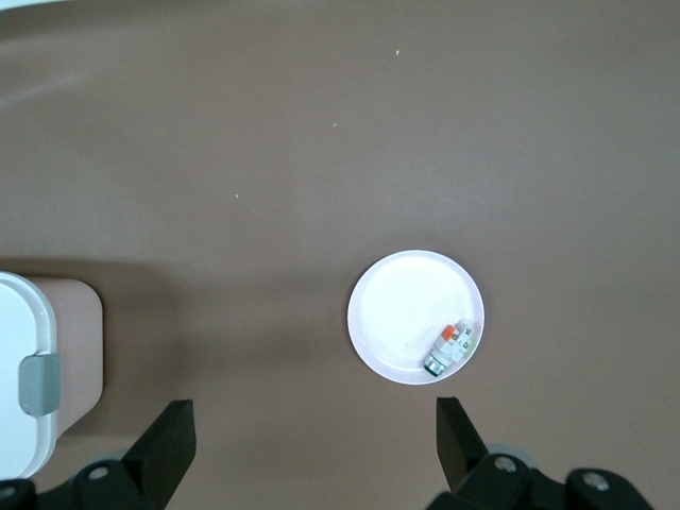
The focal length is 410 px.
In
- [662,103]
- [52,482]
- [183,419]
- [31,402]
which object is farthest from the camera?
[52,482]

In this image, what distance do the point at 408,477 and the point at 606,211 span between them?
466 millimetres

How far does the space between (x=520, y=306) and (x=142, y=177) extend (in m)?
0.56

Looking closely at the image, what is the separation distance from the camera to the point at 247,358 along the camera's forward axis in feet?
1.93

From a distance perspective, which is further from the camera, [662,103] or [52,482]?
[52,482]

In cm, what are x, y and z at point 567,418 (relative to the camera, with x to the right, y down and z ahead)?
(32.0, 22.9, 57.8)

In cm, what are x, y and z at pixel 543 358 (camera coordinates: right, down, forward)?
(28.3, 14.3, 57.4)

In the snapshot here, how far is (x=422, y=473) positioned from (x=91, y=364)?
0.49m

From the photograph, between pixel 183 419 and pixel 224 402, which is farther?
pixel 224 402

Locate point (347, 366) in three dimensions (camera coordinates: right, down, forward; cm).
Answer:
(0.8, 15.5, 58.4)

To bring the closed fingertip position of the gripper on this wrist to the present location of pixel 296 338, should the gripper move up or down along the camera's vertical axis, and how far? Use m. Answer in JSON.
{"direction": "down", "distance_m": 0.056}

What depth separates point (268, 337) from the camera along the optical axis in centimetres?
58.6

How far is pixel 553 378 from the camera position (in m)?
0.57

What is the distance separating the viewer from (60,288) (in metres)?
0.52

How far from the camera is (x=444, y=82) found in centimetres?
55.7

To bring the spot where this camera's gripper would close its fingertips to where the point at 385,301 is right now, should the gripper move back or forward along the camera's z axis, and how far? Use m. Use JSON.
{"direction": "forward", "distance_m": 0.409}

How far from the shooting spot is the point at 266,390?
59.0 cm

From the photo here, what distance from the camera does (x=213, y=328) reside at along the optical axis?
58.8cm

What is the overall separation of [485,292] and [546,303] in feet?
0.28

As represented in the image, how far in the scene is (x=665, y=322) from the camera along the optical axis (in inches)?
22.24

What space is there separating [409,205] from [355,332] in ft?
0.62

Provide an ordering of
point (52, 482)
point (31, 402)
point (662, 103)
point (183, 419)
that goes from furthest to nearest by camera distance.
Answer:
point (52, 482)
point (662, 103)
point (31, 402)
point (183, 419)

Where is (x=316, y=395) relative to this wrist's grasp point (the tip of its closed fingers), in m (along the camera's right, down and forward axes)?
(-0.027, 0.139, 0.424)

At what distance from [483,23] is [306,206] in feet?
1.13

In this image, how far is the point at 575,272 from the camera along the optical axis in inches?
22.27

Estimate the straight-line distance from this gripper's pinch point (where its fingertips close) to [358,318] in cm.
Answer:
41.0
